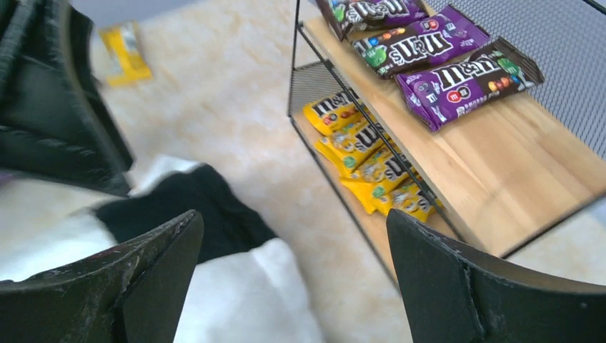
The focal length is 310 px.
In the image, should the purple candy bag seen at 415,46 move up or down to reach the yellow candy bag seen at 333,112?
Answer: Down.
State whether the gripper appears to the left or right of the purple candy bag seen at 415,46 in the photo.
Answer: Left.
What horizontal direction in the frame should the yellow candy bag seen at 333,112 be shifted so that it lines up with the gripper?
Answer: Left.
Suppose the yellow candy bag seen at 333,112 doesn't move. Would the purple candy bag seen at 415,46 have to travel farther from the camera or closer to the camera to reach it?
Answer: Farther.
